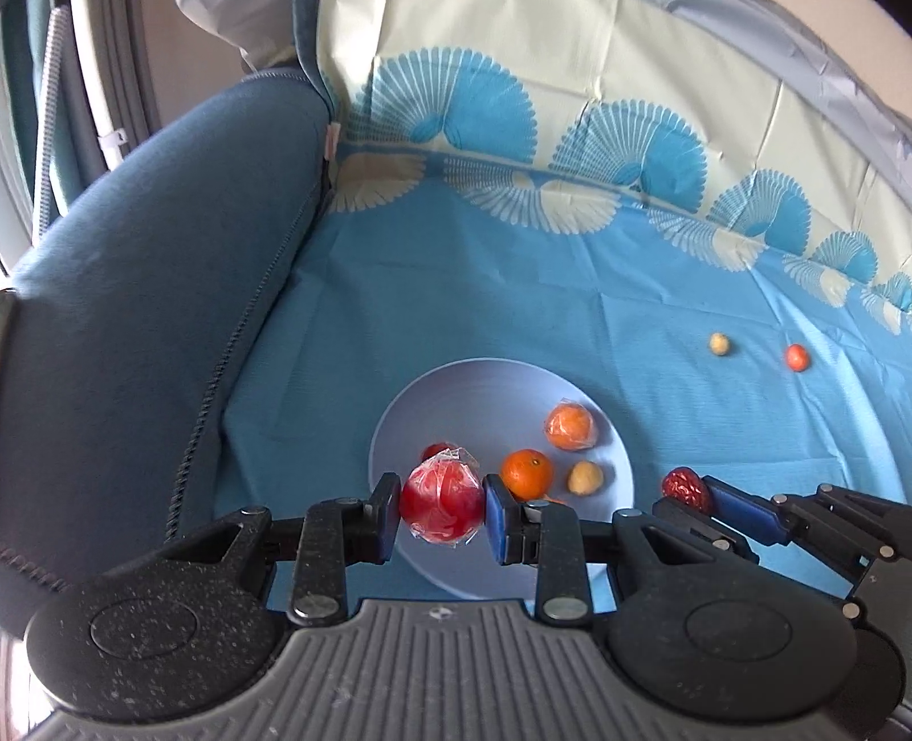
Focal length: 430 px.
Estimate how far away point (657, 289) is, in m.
0.48
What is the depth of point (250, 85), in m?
0.42
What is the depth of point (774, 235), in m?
0.58
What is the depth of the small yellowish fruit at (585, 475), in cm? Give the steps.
Real size ~ 2.7 cm
Edges: (585, 460), (585, 496)
Size in pixels = 496 - 460 = 36 px
Depth = focal length * real size / size in pixels = 430 * 2.7 / 36 = 32.2 cm
